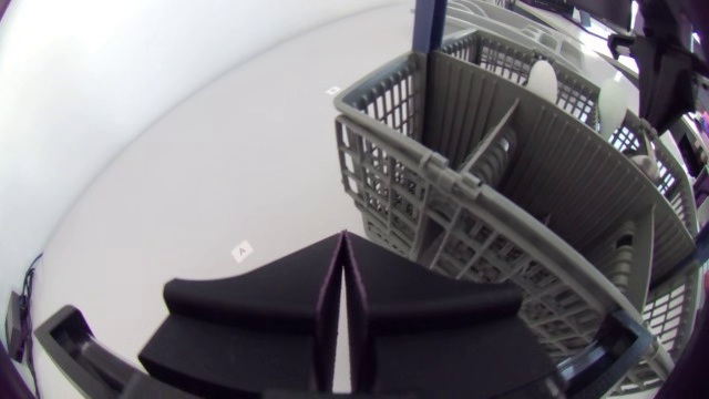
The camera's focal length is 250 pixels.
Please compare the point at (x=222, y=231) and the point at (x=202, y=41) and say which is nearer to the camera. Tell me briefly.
The point at (x=222, y=231), it seems.

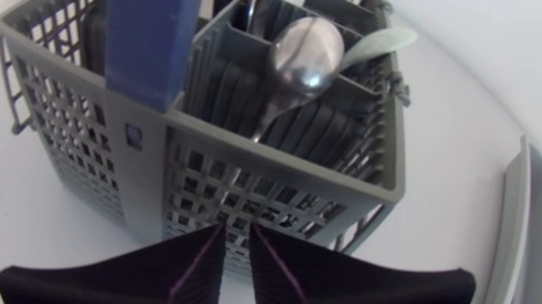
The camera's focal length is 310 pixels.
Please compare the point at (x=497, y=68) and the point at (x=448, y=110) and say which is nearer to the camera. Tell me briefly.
The point at (x=448, y=110), it seems.

